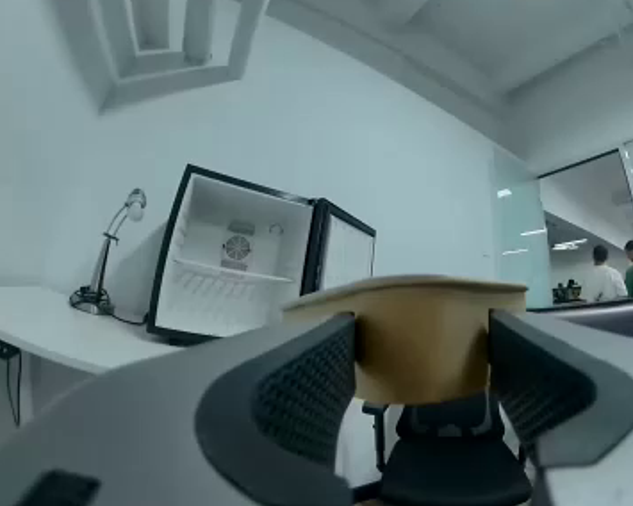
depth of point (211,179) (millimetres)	804
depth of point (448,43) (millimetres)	1822
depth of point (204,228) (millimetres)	986
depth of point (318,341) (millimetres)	82
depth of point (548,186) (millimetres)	2148
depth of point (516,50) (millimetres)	1590
